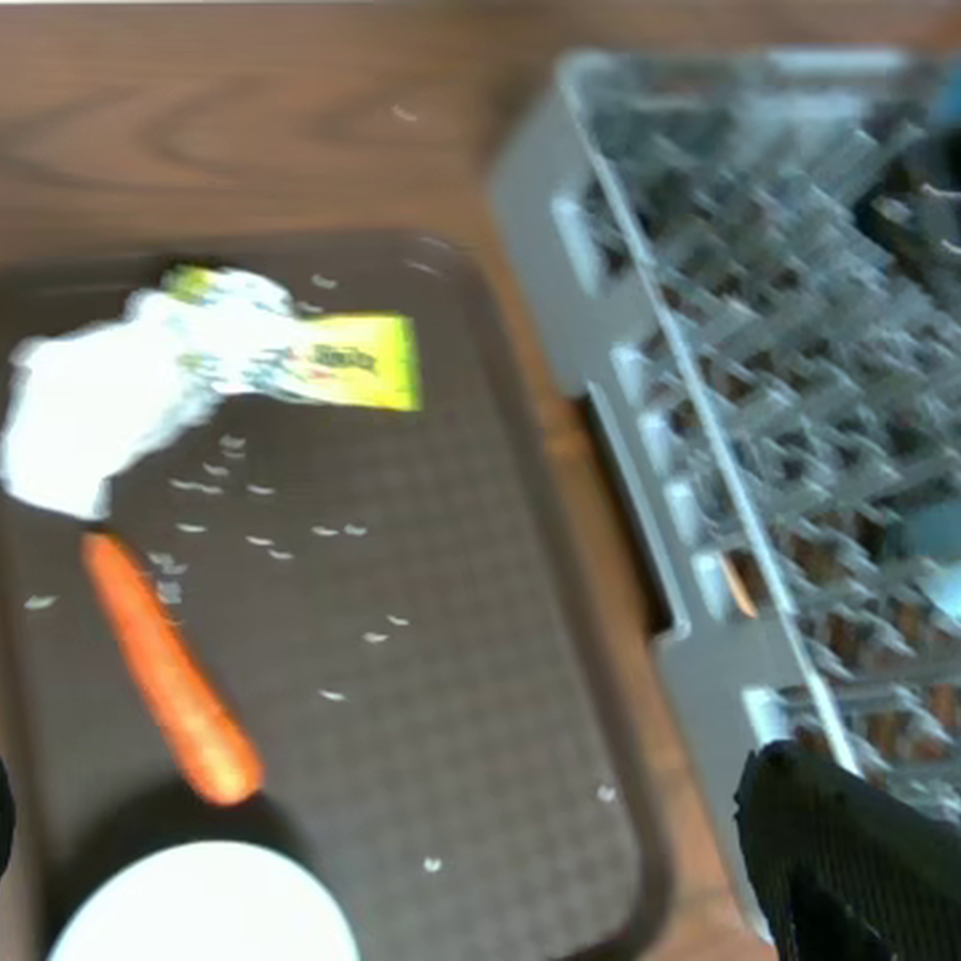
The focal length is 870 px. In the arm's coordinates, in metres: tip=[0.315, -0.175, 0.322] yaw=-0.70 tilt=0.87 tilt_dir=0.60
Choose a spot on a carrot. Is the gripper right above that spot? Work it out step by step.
Carrot: at (209, 746)
Where the gripper would land: (147, 811)
Error right in the image ≈ 0.021 m
Error up in the image ≈ 0.027 m
Image right, in the arm's axes = (cos(yaw), sin(yaw)) = (cos(-0.70), sin(-0.70)) = (0.765, -0.644)
Image up, in the arm's axes = (-sin(yaw), cos(yaw)) = (0.644, 0.765)
Move = error right × image right + error up × image up = 0.021 × (0.765, -0.644) + 0.027 × (0.644, 0.765) = (0.033, 0.007) m
Target = tip + move = (0.315, -0.175) + (0.033, 0.007) = (0.348, -0.168) m
Length of the move = √(0.033² + 0.007²) = 0.034 m
Lined up (within 0.02 m)? 0.034 ≥ 0.02, so no
